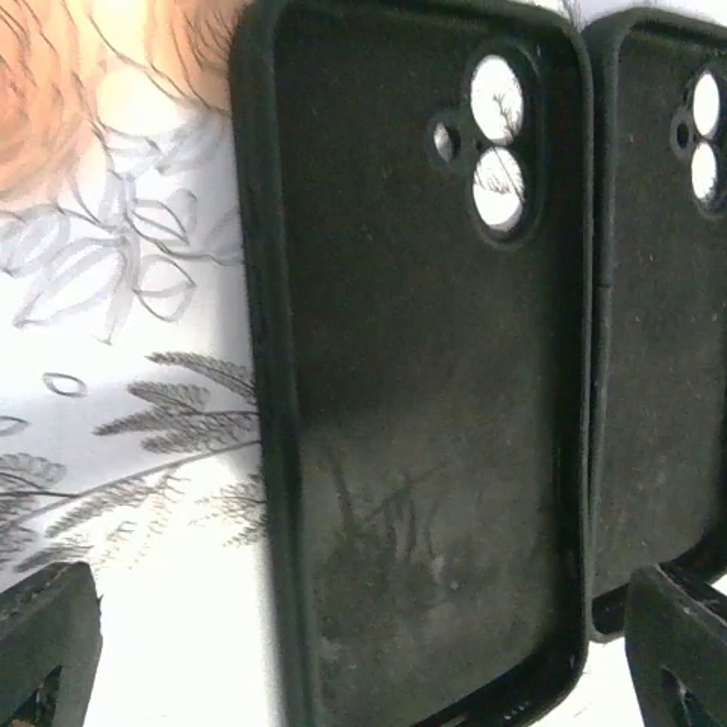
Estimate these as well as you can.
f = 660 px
To line up on the phone case at pixel (423, 311), the camera view shows the gripper should go up.
Looking down the gripper's axis, the fingertips are behind the phone case at pixel (423, 311) by 5 centimeters.
The left-right offset of the phone case at pixel (423, 311) with respect to the end effector is 1 centimeter right.
